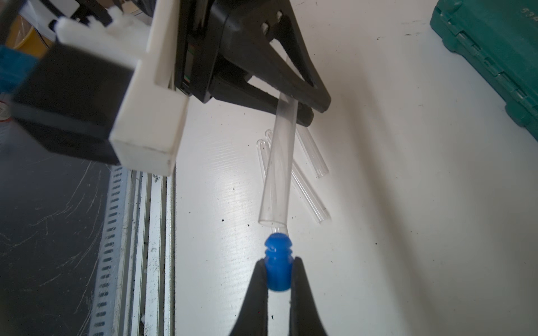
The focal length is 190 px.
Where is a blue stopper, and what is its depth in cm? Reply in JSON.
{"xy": [276, 249], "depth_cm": 8.5}
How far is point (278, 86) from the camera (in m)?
0.118
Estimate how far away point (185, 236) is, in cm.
27.6
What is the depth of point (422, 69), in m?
0.275
